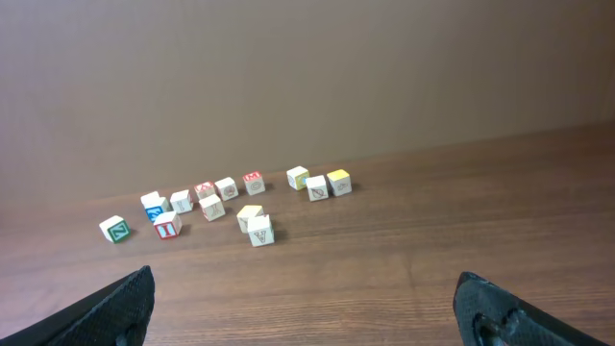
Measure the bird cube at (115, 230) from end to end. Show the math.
Real span ≈ 4.0 cm
Endpoints: (109, 218), (120, 239)
Span in pixels = √((120 - 109)² + (239 - 218)²) = 24 px
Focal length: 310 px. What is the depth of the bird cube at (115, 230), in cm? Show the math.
Depth = focal length · real span / span in pixels = 310 · 4.0 / 24 = 51.7 cm
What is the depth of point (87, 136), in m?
0.641
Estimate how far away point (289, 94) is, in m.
0.582
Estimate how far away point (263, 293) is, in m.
0.349
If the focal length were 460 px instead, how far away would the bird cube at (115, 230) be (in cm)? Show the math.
Depth = focal length · real span / span in pixels = 460 · 4.0 / 24 = 76.7 cm
